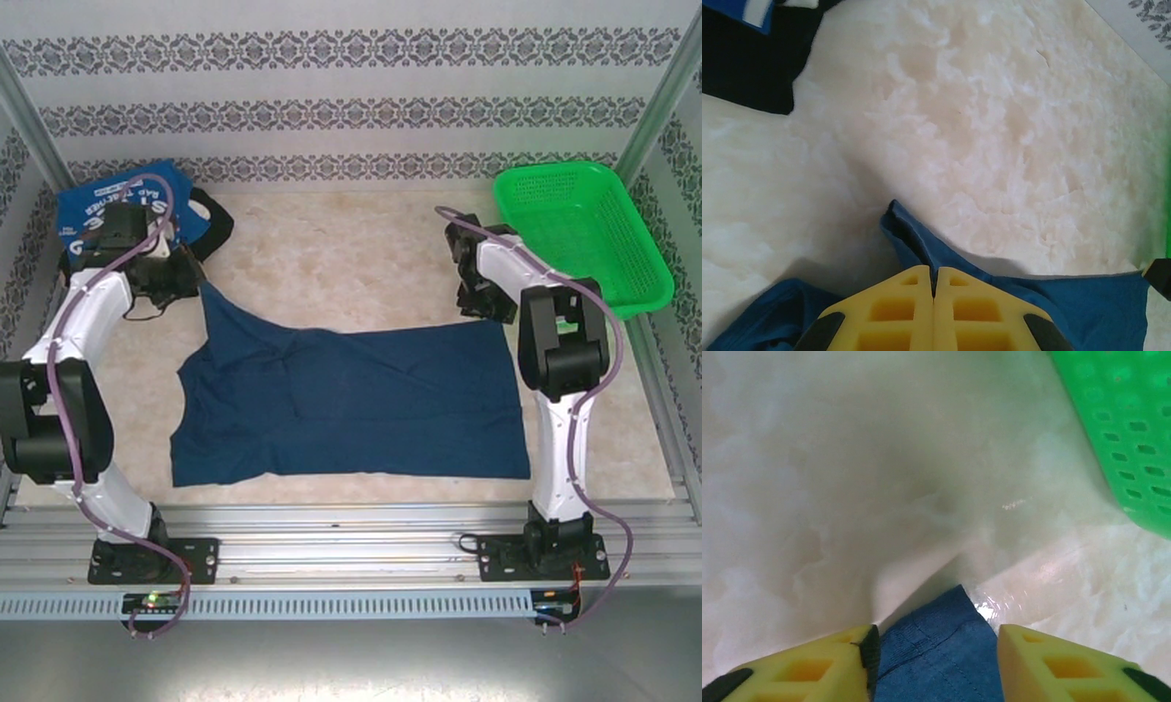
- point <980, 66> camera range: 11.6 in.
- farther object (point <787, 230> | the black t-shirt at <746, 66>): Point <787, 230>.
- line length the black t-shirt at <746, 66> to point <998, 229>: 10.3 in.
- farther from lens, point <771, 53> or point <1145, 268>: Point <1145, 268>.
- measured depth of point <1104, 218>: 16.7 in.
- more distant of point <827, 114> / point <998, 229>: Point <998, 229>.
